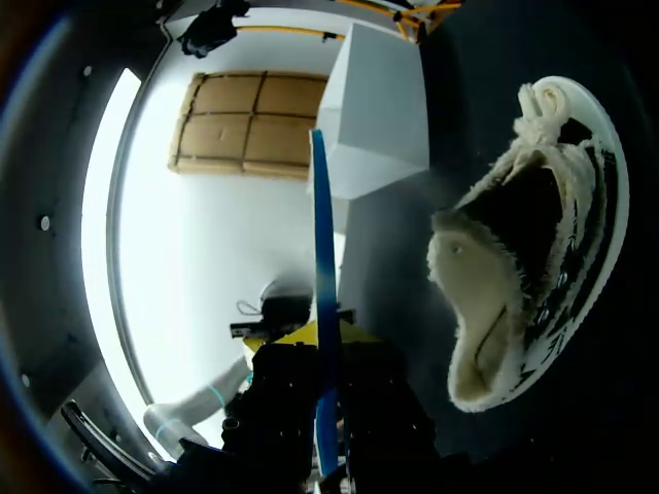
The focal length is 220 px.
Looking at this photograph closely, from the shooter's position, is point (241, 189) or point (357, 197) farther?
point (241, 189)

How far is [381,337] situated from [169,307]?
169.1 centimetres

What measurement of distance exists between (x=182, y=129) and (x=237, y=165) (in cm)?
54.8

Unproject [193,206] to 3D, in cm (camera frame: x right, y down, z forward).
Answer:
(-96.5, -26.5, 130.9)

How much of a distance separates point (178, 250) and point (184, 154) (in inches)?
26.92

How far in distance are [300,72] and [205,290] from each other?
1737mm

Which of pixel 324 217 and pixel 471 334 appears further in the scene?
pixel 471 334

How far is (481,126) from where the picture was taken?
177mm

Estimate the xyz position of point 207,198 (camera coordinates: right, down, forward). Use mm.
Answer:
(-849, -317, 1323)

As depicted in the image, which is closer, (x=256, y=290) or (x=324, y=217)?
(x=324, y=217)

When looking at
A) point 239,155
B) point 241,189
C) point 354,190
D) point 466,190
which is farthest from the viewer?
point 241,189

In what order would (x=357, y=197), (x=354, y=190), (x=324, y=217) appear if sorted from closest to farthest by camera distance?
(x=324, y=217) < (x=354, y=190) < (x=357, y=197)

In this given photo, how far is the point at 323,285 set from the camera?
0.09m

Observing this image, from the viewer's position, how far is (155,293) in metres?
1.30

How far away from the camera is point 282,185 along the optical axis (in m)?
1.40

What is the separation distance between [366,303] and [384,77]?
1.466 ft

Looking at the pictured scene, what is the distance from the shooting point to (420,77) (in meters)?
0.28

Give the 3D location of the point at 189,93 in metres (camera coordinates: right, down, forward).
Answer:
(-1.036, -1.115, 1.071)

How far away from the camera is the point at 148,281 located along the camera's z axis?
127.9cm

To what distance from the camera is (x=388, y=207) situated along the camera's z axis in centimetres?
41.2

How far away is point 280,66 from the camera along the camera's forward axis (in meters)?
1.17

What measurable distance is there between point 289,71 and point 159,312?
6.946ft

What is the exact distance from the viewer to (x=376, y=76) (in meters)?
0.26
